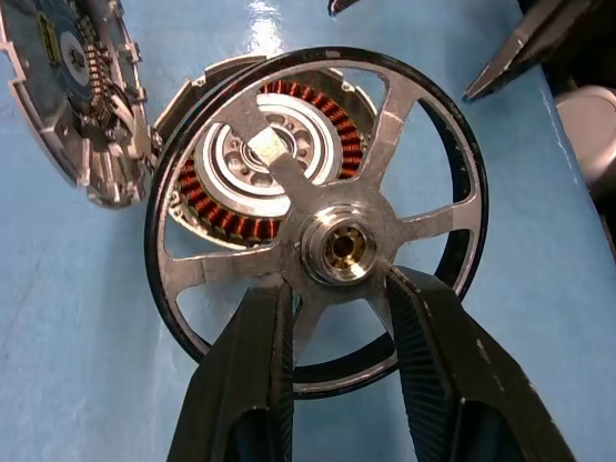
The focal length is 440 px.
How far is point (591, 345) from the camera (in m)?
0.181
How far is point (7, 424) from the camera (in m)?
0.161
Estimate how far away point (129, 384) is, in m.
0.168
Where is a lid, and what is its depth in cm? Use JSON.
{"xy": [51, 10], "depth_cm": 12.2}
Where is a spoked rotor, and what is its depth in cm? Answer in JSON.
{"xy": [340, 235], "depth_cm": 9.8}
